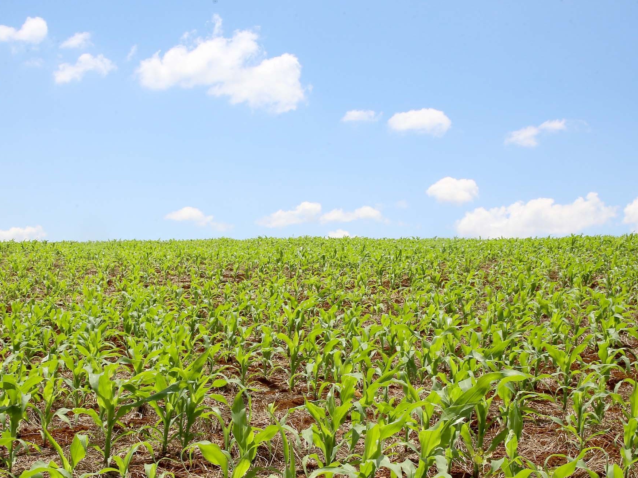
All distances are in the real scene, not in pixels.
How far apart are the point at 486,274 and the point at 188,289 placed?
16.1 ft

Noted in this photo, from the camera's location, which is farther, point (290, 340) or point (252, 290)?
point (252, 290)

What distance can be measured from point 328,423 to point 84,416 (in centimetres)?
196

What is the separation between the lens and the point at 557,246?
11531 millimetres

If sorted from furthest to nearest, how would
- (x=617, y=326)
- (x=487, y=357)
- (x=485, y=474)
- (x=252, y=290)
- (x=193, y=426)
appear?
(x=252, y=290) → (x=617, y=326) → (x=487, y=357) → (x=193, y=426) → (x=485, y=474)

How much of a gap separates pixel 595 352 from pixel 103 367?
14.9 feet

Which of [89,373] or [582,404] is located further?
[582,404]

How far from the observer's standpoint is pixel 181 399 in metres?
3.01

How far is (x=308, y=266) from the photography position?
10093mm

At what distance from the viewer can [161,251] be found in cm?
1217

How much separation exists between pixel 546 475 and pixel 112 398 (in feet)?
7.60

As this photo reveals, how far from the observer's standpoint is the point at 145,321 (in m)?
5.36

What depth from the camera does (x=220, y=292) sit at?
7.82m

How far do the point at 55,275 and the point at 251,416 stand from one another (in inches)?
307

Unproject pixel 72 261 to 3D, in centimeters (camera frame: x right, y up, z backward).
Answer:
(-544, -49, -1130)

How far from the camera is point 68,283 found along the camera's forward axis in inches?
350

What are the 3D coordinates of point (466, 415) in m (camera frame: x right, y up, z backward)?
(0.81, -0.97, -2.91)

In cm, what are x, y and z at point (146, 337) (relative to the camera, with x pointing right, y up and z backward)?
(-167, -96, -497)

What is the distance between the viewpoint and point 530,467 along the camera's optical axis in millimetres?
2781

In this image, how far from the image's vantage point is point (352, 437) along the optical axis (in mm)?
2675

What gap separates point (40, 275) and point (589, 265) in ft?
31.5

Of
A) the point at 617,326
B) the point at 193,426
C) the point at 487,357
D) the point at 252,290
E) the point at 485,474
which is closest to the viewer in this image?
the point at 485,474

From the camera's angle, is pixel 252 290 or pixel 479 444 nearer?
pixel 479 444
